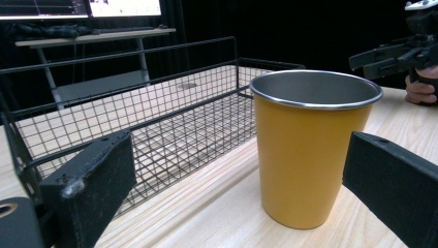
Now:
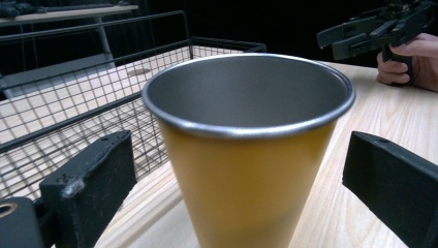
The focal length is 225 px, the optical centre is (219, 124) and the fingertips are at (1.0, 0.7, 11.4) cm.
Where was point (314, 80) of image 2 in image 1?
[354, 88]
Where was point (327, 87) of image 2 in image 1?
[364, 91]
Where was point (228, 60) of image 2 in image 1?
[290, 75]
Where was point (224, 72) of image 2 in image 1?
[285, 84]
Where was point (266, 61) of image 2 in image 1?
[318, 76]
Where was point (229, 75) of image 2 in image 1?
[289, 87]
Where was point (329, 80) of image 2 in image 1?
[365, 87]
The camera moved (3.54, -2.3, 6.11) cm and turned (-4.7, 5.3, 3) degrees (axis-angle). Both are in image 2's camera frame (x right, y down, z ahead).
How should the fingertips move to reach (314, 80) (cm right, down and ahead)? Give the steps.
Match in image 1: (354, 88)
Lens distortion: small
With the camera's turn undone = (354, 88) rotated by (4.7, -5.3, -3) degrees = (327, 65)
Shift in y = 65 - 80 = -15 px
Pixels from centre = 65 - 124 = -59 px
Depth = (focal length * move down - pixels from centre * move ahead) / shift = (225 * (-2.3) - (-59) * 6.11) / (-15) = (-517.5 - (-360.49)) / (-15) = -157.01 / (-15) = 10.5 cm
Right of the camera = (x - centre x) * depth / focal length = (314 - 219) * 10.5 / 225 = 4.4 cm
Down from the camera = (y - centre y) * depth / focal length = (80 - 124) * 10.5 / 225 = -2.1 cm
From the fingertips = (right, down, depth) - fingertips = (4.4, -2.1, 10.5) - (1.0, 0.7, 11.4) = (3.4, -2.8, -0.9) cm
Would closing now pinch that exact spot? no
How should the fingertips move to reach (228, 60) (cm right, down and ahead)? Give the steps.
Match in image 1: (290, 75)
Lens distortion: small
With the camera's turn undone = (290, 75) rotated by (4.7, -5.3, -3) degrees = (266, 54)
Shift in x = 266 - 228 = 38 px
Pixels from centre = 266 - 219 = 47 px
Depth = (focal length * move right - pixels from centre * move ahead) / shift = (225 * 3.54 - 47 * 6.11) / 38 = (796.5 - 287.17) / 38 = 509.33 / 38 = 13.4 cm
Right of the camera = (x - centre x) * depth / focal length = (228 - 219) * 13.4 / 225 = 0.5 cm
Down from the camera = (y - centre y) * depth / focal length = (60 - 124) * 13.4 / 225 = -3.8 cm
From the fingertips = (right, down, depth) - fingertips = (0.5, -3.8, 13.4) - (1.0, 0.7, 11.4) = (-0.5, -4.5, 2.0) cm
Would closing now pinch that exact spot? no
